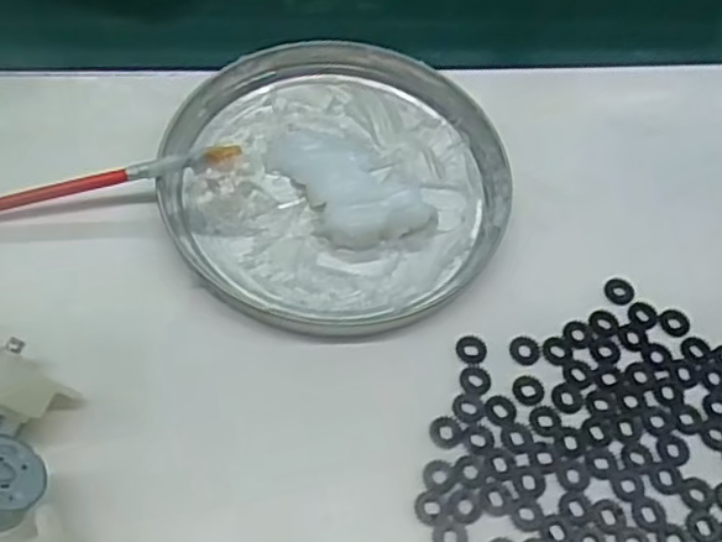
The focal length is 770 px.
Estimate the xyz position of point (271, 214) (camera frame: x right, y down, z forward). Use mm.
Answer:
(-34, -21, 292)

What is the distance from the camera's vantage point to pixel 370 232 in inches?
11.15

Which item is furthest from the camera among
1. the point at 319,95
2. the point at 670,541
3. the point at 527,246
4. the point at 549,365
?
the point at 319,95

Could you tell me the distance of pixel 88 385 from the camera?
249 millimetres

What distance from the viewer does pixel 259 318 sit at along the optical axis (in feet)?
0.874

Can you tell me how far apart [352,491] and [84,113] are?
7.38 inches

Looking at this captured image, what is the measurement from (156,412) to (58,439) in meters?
0.030

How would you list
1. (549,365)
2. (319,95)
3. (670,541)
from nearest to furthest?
(670,541), (549,365), (319,95)

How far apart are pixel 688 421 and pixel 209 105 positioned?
0.705 feet

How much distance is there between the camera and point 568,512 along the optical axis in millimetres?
240

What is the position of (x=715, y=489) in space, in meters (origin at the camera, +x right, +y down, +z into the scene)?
(0.113, 0.069, 0.247)

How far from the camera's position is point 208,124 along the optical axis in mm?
312

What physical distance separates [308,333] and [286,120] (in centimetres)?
9.8

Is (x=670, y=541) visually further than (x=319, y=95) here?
No

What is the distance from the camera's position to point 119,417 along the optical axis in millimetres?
244

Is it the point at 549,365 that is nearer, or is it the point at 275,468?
the point at 275,468

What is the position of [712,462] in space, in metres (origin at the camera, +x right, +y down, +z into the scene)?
(0.114, 0.062, 0.252)

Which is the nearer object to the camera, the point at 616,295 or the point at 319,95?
the point at 616,295

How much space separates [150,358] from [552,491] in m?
0.137

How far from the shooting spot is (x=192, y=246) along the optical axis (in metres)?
0.278

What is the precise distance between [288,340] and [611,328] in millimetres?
115

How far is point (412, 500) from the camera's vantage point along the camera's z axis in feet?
0.779

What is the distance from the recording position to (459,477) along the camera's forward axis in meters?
0.243
